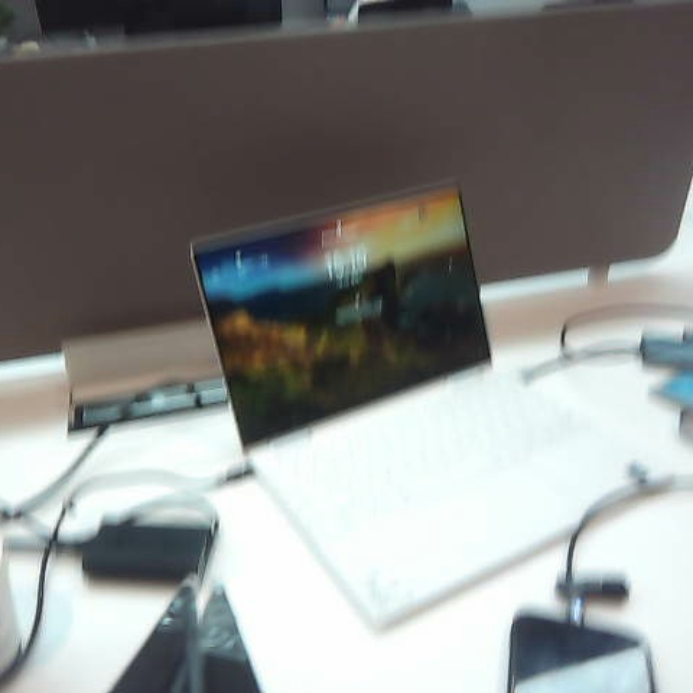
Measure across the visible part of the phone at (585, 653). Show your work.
Physical size ≈ 8.6 cm
Opposite edges: (510, 653), (648, 653)
Size in pixels = 648 - 510 = 138 px
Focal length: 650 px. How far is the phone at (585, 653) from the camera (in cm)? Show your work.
Distance from the camera = focal length × physical size / size in pixels = 650 × 8.6 / 138 = 40.5 cm
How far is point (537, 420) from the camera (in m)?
0.613
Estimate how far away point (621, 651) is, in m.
0.411
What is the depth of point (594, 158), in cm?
77.5
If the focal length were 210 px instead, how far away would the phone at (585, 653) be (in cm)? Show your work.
Distance from the camera = focal length × physical size / size in pixels = 210 × 8.6 / 138 = 13.1 cm
